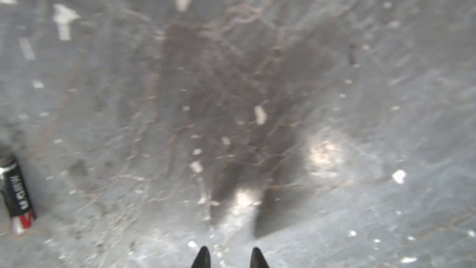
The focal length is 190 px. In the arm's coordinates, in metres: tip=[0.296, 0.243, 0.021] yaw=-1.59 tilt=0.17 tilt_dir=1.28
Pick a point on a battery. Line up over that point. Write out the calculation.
Battery: at (3, 167)
Going straight down, the gripper lands at: (232, 235)
Gap right in the image ≈ -0.127 m
Gap up in the image ≈ 0.030 m
Image right, in the arm's axes = (cos(yaw), sin(yaw)) = (cos(-1.59), sin(-1.59)) = (-0.019, -1.000)
Image up, in the arm's axes = (-sin(yaw), cos(yaw)) = (1.000, -0.019)
Move = gap right × image right + gap up × image up = -0.127 × (-0.019, -1.000) + 0.030 × (1.000, -0.019) = (0.032, 0.126) m
Goal = tip + move = (0.296, 0.243) + (0.032, 0.126) = (0.328, 0.369) m
Distance to move = √(0.032² + 0.126²) = 0.130 m
Lined up already (within 0.02 m)? 0.130 ≥ 0.02, so no
